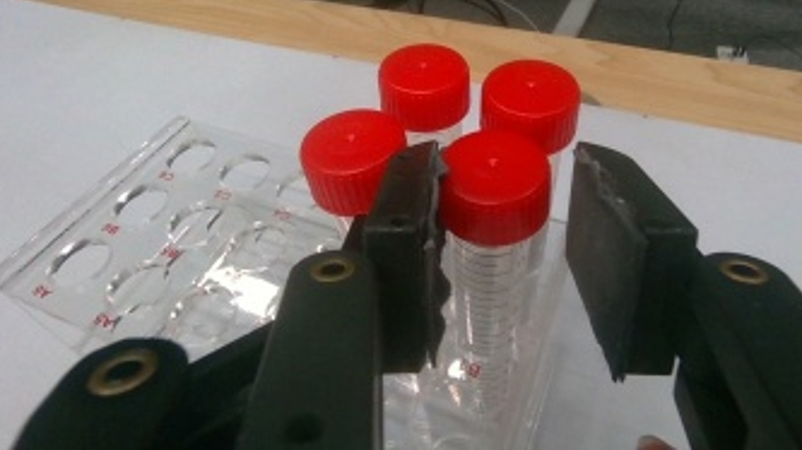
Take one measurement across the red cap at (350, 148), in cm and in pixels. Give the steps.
Actual size ≈ 1.8 cm
Edges: (321, 203), (371, 110)
Size in pixels = sqrt((371 - 321)^2 + (203 - 110)^2) = 106 px
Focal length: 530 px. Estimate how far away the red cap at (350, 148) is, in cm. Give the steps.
Depth = focal length * actual size / size in pixels = 530 * 1.8 / 106 = 9.0 cm
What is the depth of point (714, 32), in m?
1.441
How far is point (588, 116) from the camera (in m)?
0.293
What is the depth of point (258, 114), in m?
0.313
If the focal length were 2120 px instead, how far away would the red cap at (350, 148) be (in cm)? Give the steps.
Depth = focal length * actual size / size in pixels = 2120 * 1.8 / 106 = 36.0 cm
